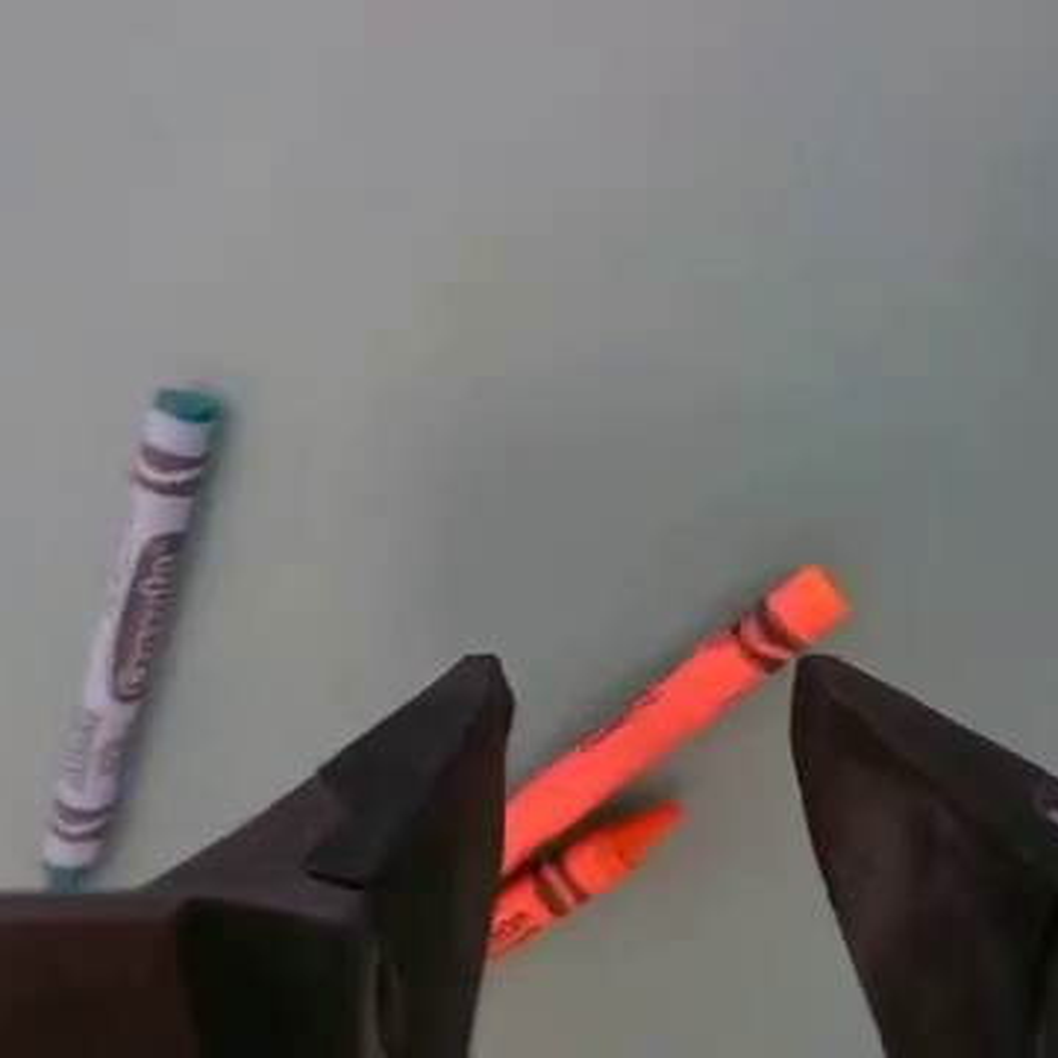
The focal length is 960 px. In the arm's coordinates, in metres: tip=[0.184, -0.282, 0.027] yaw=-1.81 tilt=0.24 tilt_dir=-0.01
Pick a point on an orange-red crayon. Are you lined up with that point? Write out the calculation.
Orange-red crayon: at (771, 633)
Where the gripper would land: (642, 646)
Error right in the picture ≈ 0.017 m
Error up in the picture ≈ 0.004 m
Picture right, in the arm's axes = (cos(yaw), sin(yaw)) = (cos(-1.81), sin(-1.81)) = (-0.237, -0.972)
Picture up, in the arm's axes = (-sin(yaw), cos(yaw)) = (0.972, -0.237)
Move = error right × picture right + error up × picture up = 0.017 × (-0.237, -0.972) + 0.004 × (0.972, -0.237) = (0.000, -0.017) m
Target = tip + move = (0.184, -0.282) + (0.000, -0.017) = (0.184, -0.299) m
Distance to move = √(0.000² + (-0.017)²) = 0.017 m
Lined up (within 0.02 m)? 0.017 < 0.02, so yes
